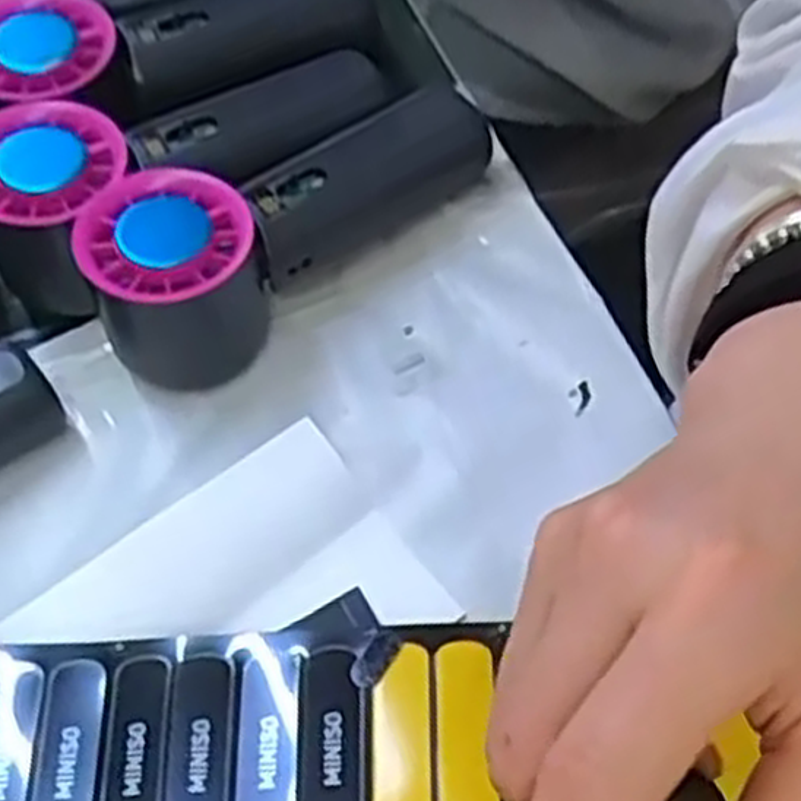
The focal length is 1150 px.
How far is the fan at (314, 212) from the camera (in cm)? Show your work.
Endpoints: (121, 363), (455, 93)
Actual size ~ 15.1 cm
Apparent size = sqrt((455 - 121)**2 + (363 - 93)**2) = 429 px
Depth = focal length * actual size / apparent size = 1150 * 15.1 / 429 = 40.5 cm
